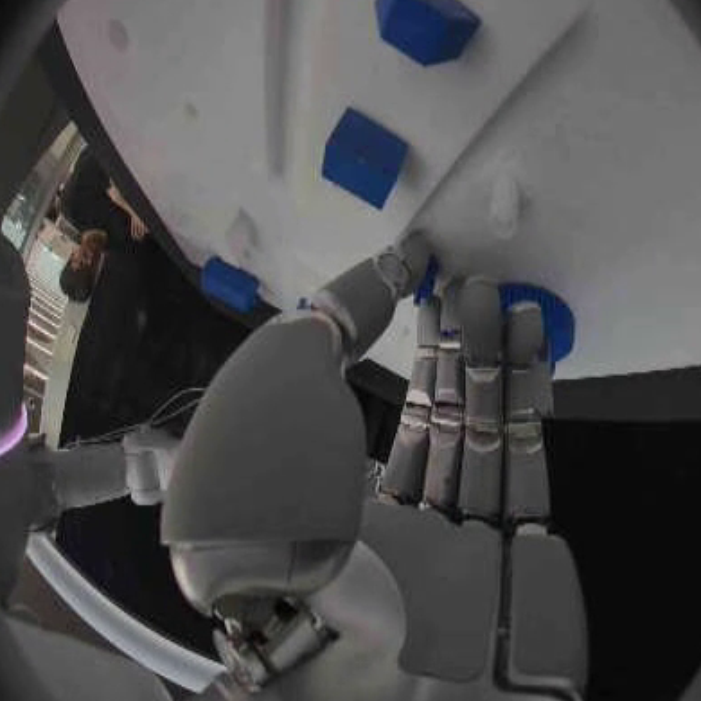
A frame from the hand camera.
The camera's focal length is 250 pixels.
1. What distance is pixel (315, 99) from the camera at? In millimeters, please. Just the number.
61
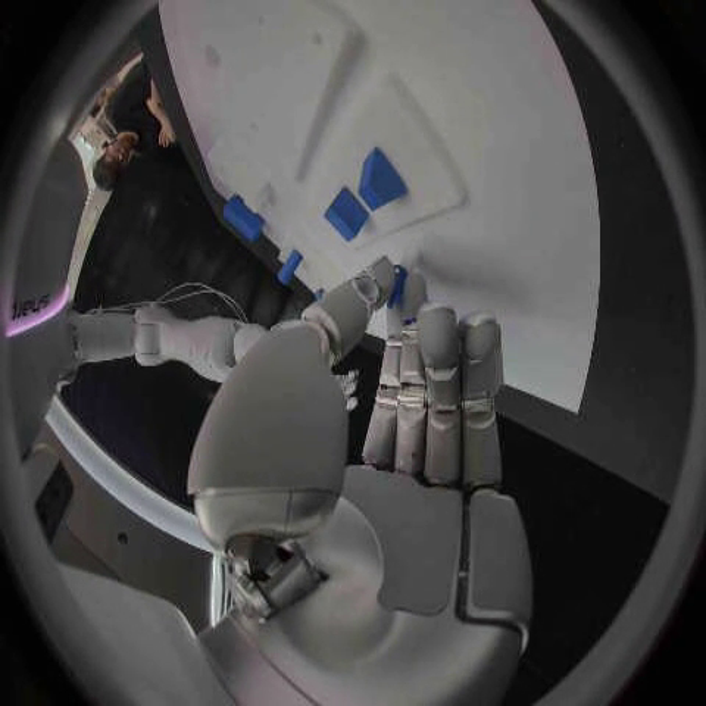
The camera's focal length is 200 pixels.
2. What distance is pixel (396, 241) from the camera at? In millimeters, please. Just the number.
124
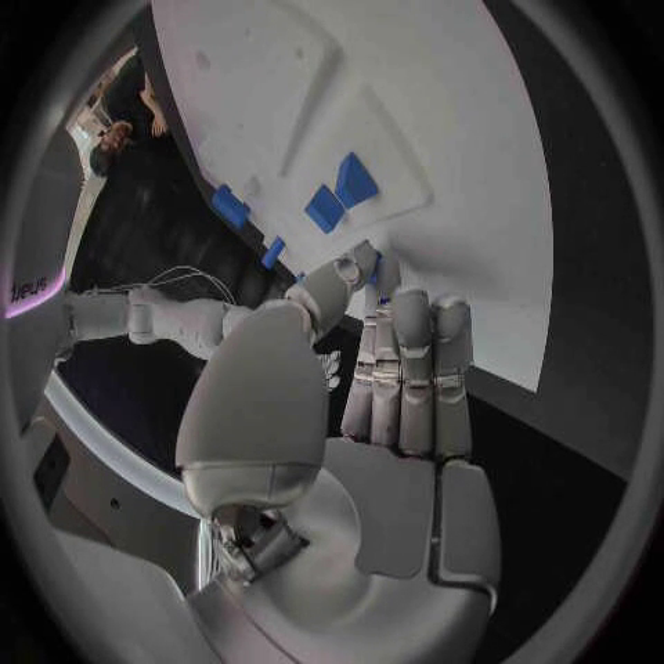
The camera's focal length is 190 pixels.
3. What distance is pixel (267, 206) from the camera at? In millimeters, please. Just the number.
201
